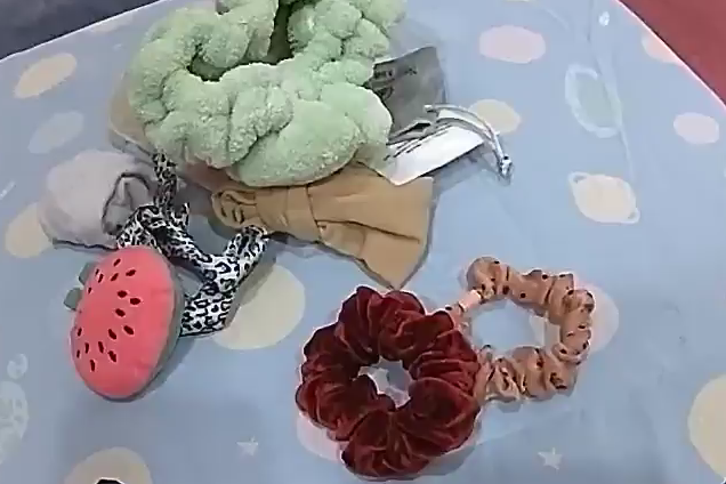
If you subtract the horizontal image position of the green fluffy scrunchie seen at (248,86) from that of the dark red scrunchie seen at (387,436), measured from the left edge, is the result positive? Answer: yes
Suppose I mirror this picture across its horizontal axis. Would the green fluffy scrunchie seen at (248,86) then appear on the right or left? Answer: left
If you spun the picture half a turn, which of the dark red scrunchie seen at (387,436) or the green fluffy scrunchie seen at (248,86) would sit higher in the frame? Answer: the dark red scrunchie
